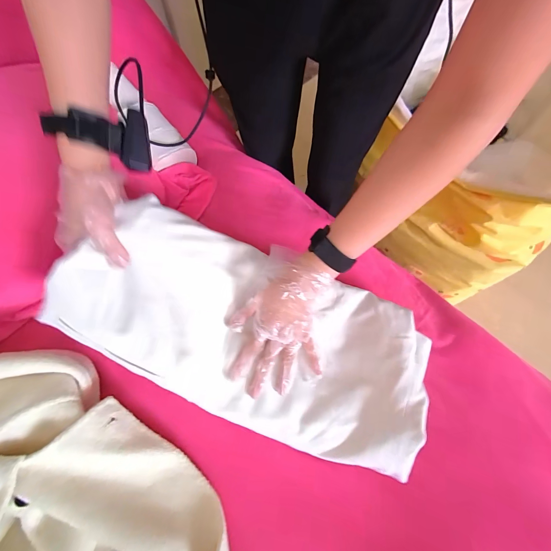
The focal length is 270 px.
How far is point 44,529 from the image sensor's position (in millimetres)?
307

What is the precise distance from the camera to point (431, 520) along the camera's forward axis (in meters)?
0.317

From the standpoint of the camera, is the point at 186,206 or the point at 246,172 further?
the point at 246,172

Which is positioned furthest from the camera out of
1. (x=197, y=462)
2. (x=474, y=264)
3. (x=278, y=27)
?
(x=474, y=264)

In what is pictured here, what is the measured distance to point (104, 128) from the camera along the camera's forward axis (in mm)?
311

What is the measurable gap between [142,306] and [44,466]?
0.204 metres

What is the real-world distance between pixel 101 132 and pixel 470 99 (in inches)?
14.12

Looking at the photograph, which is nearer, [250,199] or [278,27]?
[278,27]

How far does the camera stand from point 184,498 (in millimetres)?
341

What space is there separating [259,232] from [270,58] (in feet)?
0.897

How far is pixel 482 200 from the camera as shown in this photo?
467 mm

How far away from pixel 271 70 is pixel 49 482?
634 millimetres

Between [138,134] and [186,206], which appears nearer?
[138,134]

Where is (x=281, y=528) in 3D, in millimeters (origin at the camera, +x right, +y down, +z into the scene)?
(7, 312, 336)

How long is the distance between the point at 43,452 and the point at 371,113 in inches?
25.35

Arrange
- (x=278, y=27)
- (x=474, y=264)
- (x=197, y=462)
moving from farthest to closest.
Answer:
(x=474, y=264), (x=278, y=27), (x=197, y=462)

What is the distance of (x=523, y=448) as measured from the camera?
1.148 feet

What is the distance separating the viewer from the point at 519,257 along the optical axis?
0.547 meters

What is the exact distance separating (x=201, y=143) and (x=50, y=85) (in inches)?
12.61

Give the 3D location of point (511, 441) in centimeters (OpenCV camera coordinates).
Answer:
(30.5, 21.4, 35.4)

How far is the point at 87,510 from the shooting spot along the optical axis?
1.030ft

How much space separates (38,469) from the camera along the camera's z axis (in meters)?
0.305

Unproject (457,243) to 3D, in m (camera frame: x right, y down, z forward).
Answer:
(0.394, -0.069, 0.591)
